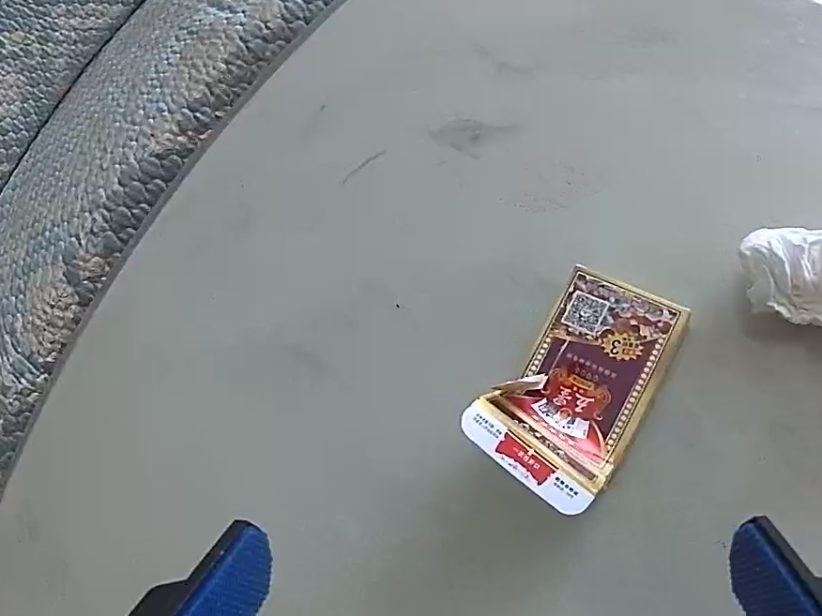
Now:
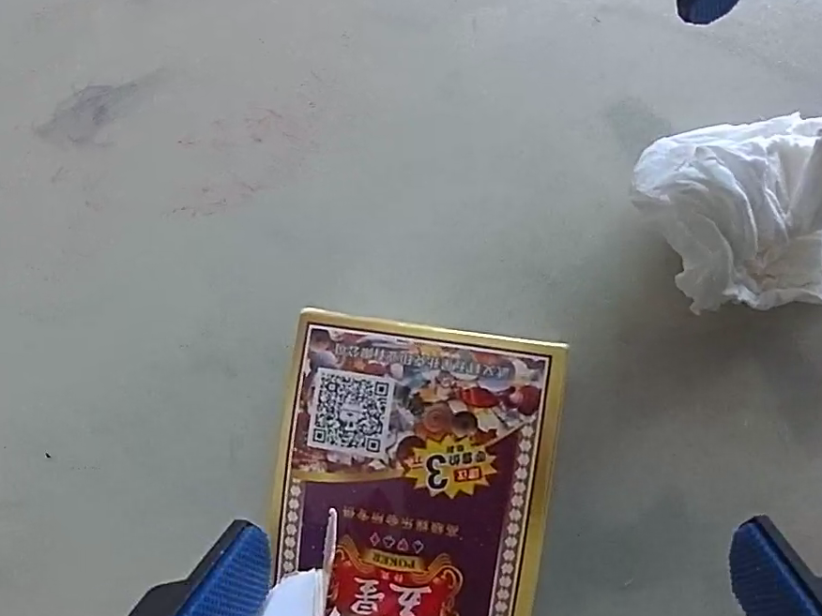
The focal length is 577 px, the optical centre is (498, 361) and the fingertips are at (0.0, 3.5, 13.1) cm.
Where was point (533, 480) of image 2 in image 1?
[657, 363]
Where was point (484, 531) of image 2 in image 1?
[628, 379]
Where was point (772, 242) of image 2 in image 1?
[803, 287]
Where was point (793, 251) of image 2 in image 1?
[820, 297]
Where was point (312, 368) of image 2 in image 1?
[574, 290]
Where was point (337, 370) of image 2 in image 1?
[584, 293]
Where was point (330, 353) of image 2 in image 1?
[584, 285]
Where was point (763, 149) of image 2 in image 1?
[808, 241]
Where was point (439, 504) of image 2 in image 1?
[611, 362]
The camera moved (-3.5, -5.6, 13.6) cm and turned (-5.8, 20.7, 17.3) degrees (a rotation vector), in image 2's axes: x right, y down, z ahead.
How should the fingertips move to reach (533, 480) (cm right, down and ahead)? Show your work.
Same point in image 1: (657, 363)
Lens distortion: small
Without the rotation = (657, 363) rotated by (5.8, -20.7, -17.3) degrees = (433, 290)
Shift in y = 290 − 480 = -190 px
Pixels from centre = 290 − 361 = -71 px
Depth = (focal length × move down − pixels from centre × move ahead) ÷ shift = (577 × (-5.6) − (-71) × 13.6) ÷ (-190) = (-3231.2 − (-965.6)) ÷ (-190) = -2265.6 ÷ (-190) = 11.9 cm
Right of the camera = (x − centre x) × depth ÷ focal length = (533 − 498) × 11.9 ÷ 577 = 0.7 cm
Down from the camera = (y − centre y) × depth ÷ focal length = (480 − 361) × 11.9 ÷ 577 = 2.5 cm
From the fingertips = (right, down, depth) − fingertips = (0.7, 2.5, 11.9) − (0.0, 3.5, 13.1) = (0.7, -1.0, -1.2) cm
Between the fingers? maybe
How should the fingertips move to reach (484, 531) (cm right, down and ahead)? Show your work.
Same point in image 1: (628, 379)
Lens distortion: small
Without the rotation = (628, 379) rotated by (5.8, -20.7, -17.3) degrees = (411, 313)
Shift in y = 313 − 531 = -218 px
Pixels from centre = 313 − 361 = -48 px
Depth = (focal length × move down − pixels from centre × move ahead) ÷ shift = (577 × (-5.6) − (-48) × 13.6) ÷ (-218) = (-3231.2 − (-652.8)) ÷ (-218) = -2578.4 ÷ (-218) = 11.8 cm
Right of the camera = (x − centre x) × depth ÷ focal length = (484 − 498) × 11.8 ÷ 577 = -0.3 cm
Down from the camera = (y − centre y) × depth ÷ focal length = (531 − 361) × 11.8 ÷ 577 = 3.5 cm
From the fingertips = (right, down, depth) − fingertips = (-0.3, 3.5, 11.8) − (0.0, 3.5, 13.1) = (-0.3, 0.0, -1.3) cm
Between the fingers? yes
